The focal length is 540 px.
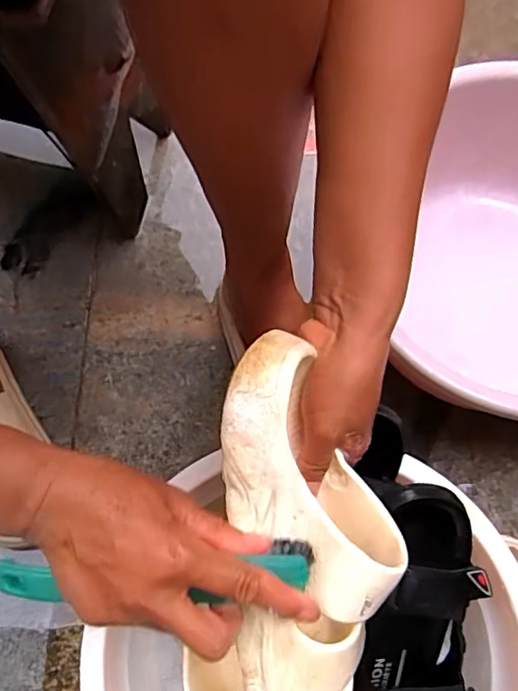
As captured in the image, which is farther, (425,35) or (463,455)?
(463,455)

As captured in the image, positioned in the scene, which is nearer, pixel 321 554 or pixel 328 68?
pixel 321 554

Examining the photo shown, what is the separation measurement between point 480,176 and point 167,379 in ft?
1.492

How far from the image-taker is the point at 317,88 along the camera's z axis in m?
0.359

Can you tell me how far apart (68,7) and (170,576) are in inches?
19.83

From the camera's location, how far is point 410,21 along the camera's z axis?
0.317 metres

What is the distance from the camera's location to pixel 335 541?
30.1 cm

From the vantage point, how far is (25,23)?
1.477 ft

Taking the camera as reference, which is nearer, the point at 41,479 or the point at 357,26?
the point at 41,479

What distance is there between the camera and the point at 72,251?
66.9 centimetres

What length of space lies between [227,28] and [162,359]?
1.179ft

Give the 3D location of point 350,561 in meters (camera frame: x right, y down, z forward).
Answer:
(0.053, 0.129, 0.297)

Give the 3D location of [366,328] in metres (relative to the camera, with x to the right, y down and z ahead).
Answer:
(0.066, -0.005, 0.343)

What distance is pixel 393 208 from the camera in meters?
0.338

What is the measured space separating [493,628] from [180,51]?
0.458 meters

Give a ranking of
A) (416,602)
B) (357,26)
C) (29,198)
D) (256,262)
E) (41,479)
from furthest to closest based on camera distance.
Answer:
(29,198) → (256,262) → (416,602) → (357,26) → (41,479)

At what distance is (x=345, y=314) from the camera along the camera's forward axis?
348 millimetres

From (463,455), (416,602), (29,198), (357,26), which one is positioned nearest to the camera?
(357,26)

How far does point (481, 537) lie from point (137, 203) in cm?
52.5

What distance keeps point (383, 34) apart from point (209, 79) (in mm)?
99

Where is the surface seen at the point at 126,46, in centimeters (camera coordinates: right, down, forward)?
(-14.0, -29.6, 63.8)

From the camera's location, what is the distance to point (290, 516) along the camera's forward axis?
1.018 ft

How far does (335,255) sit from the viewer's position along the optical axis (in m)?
0.351
